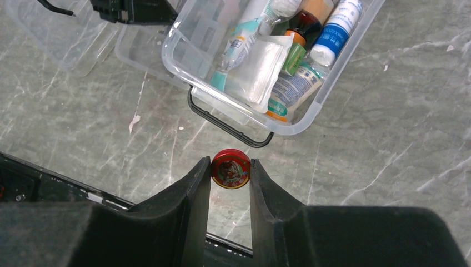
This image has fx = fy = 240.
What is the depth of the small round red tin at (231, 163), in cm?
14.6
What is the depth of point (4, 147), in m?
0.445
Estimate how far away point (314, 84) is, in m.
0.286
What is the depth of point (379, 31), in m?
0.310
